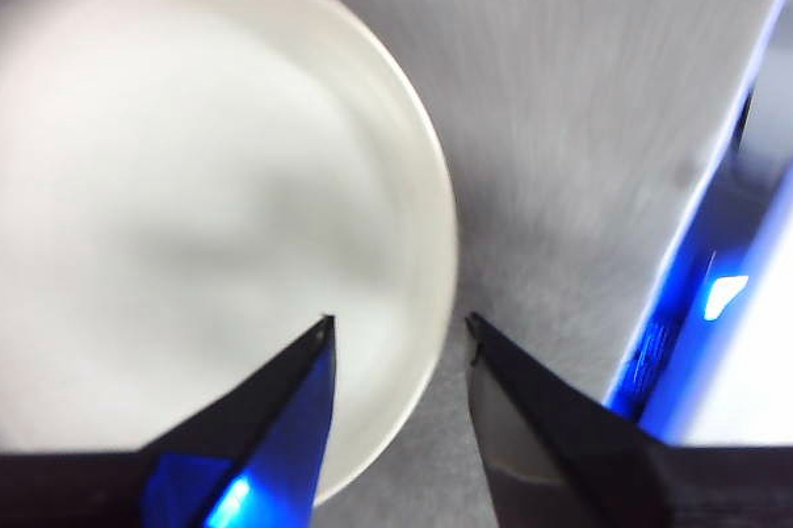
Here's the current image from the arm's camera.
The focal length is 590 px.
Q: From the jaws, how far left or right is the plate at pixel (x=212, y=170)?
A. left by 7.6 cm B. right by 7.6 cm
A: A
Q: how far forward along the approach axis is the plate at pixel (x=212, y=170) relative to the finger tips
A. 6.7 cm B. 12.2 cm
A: B
